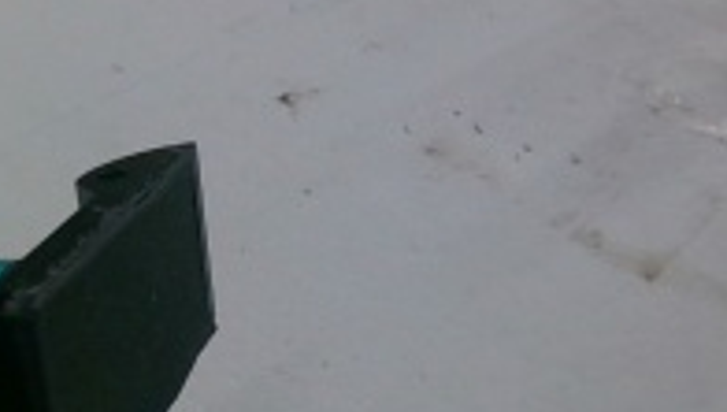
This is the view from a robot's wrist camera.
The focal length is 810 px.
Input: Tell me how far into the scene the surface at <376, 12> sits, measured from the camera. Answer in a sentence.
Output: The distance between the camera and the surface at <376, 12> comes out to 29.0 cm.
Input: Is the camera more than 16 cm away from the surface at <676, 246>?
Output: yes
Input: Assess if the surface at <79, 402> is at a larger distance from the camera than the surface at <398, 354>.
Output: no
